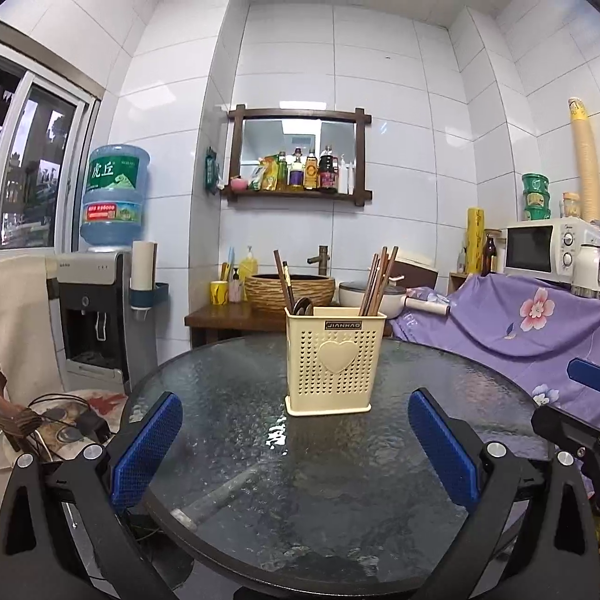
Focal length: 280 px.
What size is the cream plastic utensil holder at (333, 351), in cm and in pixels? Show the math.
True size ≈ 16.9 cm
Edge pixels: (334, 413), (336, 307)
Size in pixels = √((336 − 334)² + (413 − 307)²) = 106 px
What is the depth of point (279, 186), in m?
1.317
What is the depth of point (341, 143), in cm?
134.3
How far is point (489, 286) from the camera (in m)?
1.058
